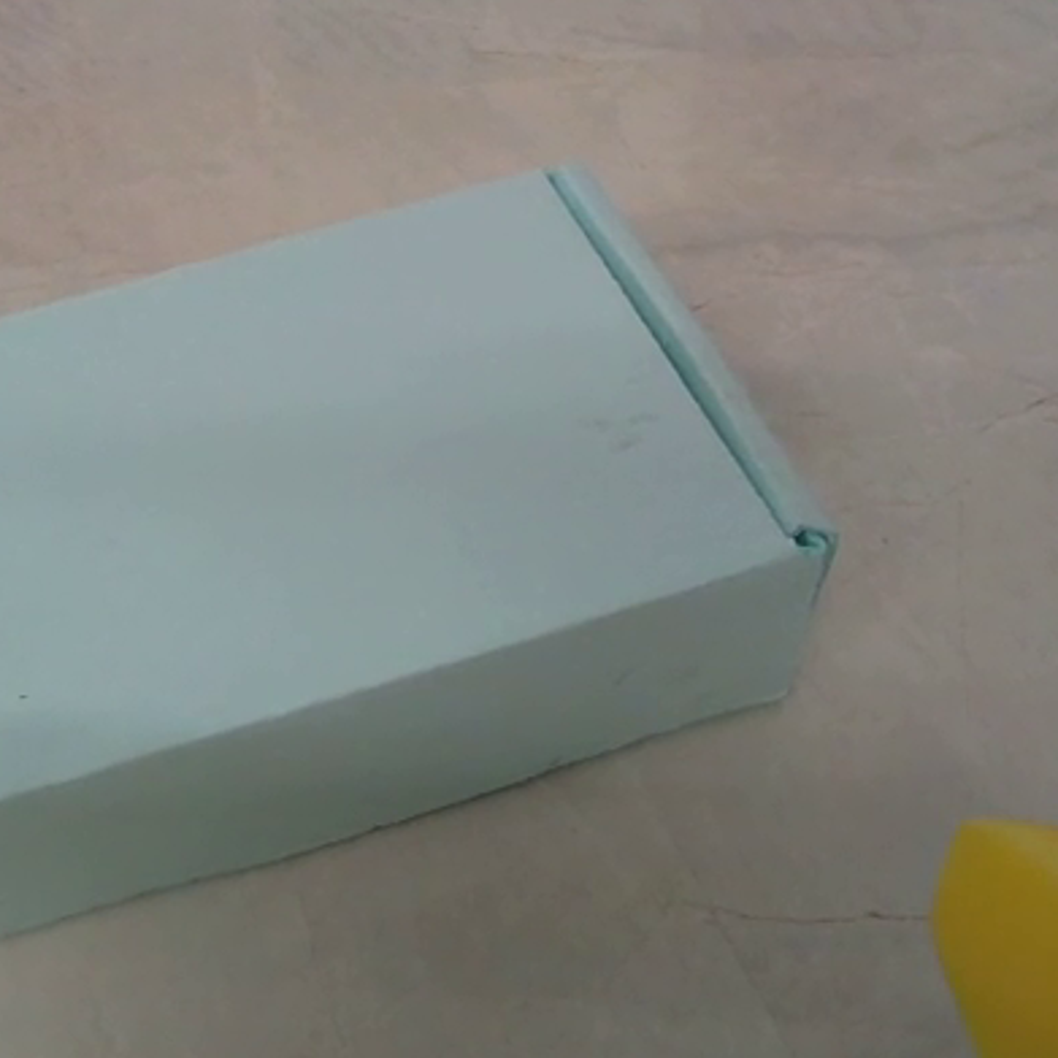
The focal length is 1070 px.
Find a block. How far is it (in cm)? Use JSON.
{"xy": [280, 547], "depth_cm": 15.7}
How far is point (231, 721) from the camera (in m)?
0.14
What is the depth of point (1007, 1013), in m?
0.08
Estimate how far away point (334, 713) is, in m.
0.14
